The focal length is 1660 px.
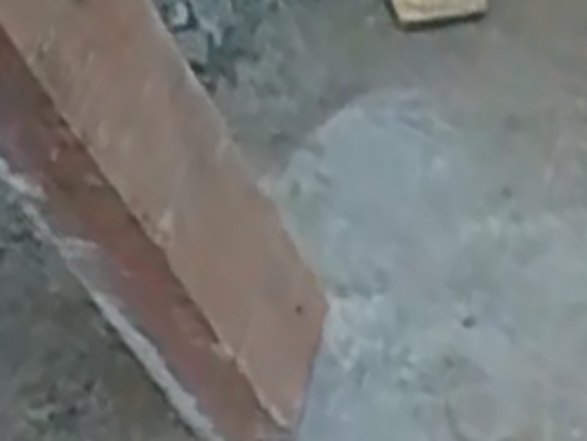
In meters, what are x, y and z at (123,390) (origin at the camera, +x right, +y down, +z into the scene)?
(-0.061, 0.061, 0.609)

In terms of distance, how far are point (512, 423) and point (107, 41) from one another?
213mm

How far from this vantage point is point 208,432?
57.5cm

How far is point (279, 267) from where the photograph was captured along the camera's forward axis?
55.9cm

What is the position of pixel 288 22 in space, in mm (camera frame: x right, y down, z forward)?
(-2, -87, 728)

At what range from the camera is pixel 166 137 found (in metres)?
0.503

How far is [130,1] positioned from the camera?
489 mm

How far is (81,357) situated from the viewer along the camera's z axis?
2.049ft

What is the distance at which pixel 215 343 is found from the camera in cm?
52.9

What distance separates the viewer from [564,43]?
0.724 metres

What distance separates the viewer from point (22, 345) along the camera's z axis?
2.080 ft

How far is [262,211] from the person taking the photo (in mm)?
550

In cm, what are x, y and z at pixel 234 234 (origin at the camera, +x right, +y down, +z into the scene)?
(-1.9, 0.5, 53.6)

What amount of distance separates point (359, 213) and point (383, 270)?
0.098 ft

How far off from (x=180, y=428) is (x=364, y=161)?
0.476ft
